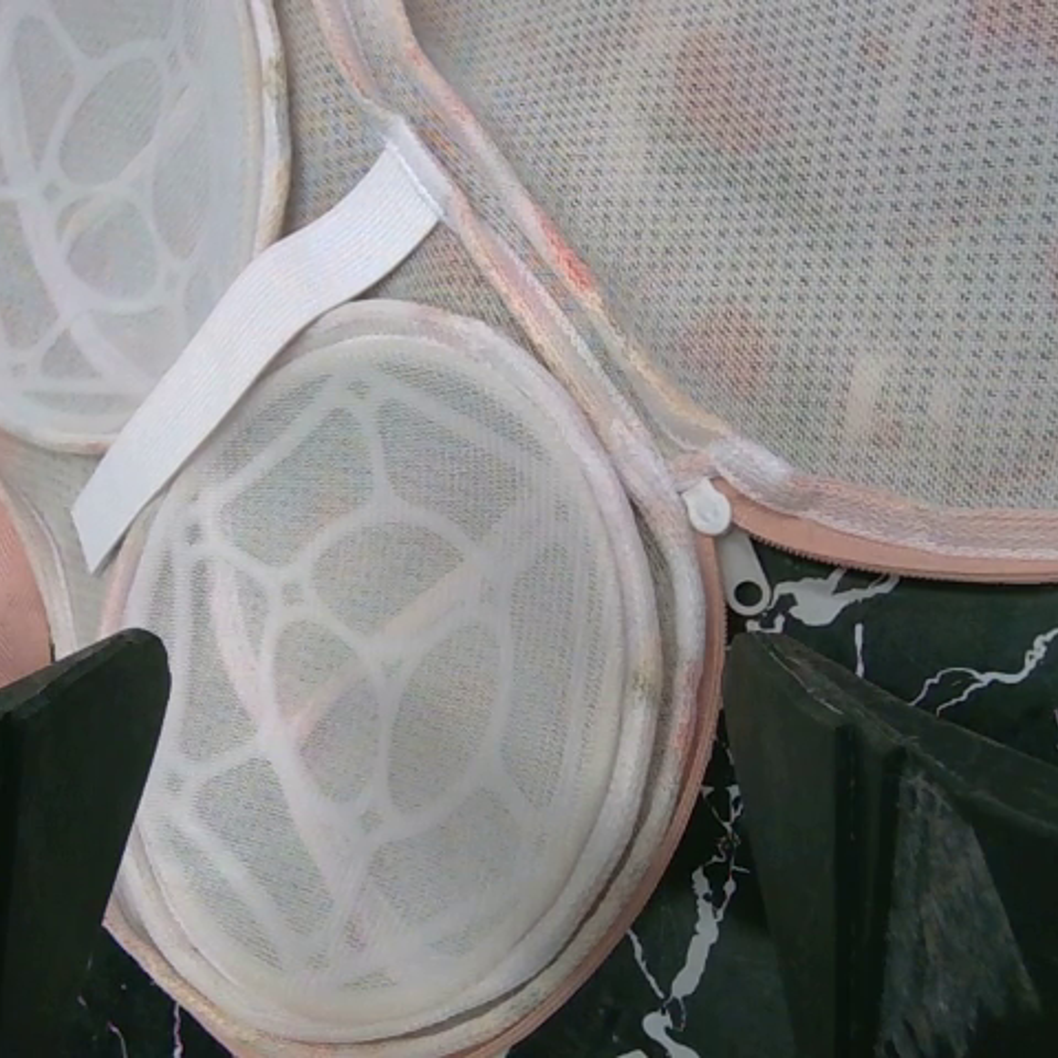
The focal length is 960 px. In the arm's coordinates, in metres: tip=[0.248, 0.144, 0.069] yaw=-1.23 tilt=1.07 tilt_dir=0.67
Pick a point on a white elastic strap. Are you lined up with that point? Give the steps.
White elastic strap: pixel (320, 265)
Spot straight below the gripper: (536, 646)
Offset right in the image ≈ -0.053 m
Offset up in the image ≈ 0.084 m
Image right, in the arm's axes = (cos(yaw), sin(yaw)) = (cos(-1.23), sin(-1.23)) = (0.334, -0.942)
Image up, in the arm's axes = (-sin(yaw), cos(yaw)) = (0.942, 0.334)
Move = offset right · image right + offset up · image up = -0.053 · (0.334, -0.942) + 0.084 · (0.942, 0.334) = (0.061, 0.078) m
Target = tip + move = (0.248, 0.144) + (0.061, 0.078) = (0.309, 0.222) m
Length of the move = √(0.061² + 0.078²) = 0.099 m
Lined up (within 0.02 m)? 0.099 ≥ 0.02, so no
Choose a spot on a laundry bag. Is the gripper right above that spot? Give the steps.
Laundry bag: pixel (426, 307)
Spot straight below the gripper: (536, 646)
Offset right in the image ≈ -0.023 m
Offset up in the image ≈ 0.067 m
Image right, in the arm's axes = (cos(yaw), sin(yaw)) = (cos(-1.23), sin(-1.23)) = (0.334, -0.942)
Image up, in the arm's axes = (-sin(yaw), cos(yaw)) = (0.942, 0.334)
Move = offset right · image right + offset up · image up = -0.023 · (0.334, -0.942) + 0.067 · (0.942, 0.334) = (0.055, 0.044) m
Target = tip + move = (0.248, 0.144) + (0.055, 0.044) = (0.303, 0.188) m
Length of the move = √(0.055² + 0.044²) = 0.070 m
Lined up (within 0.02 m)? 0.070 ≥ 0.02, so no
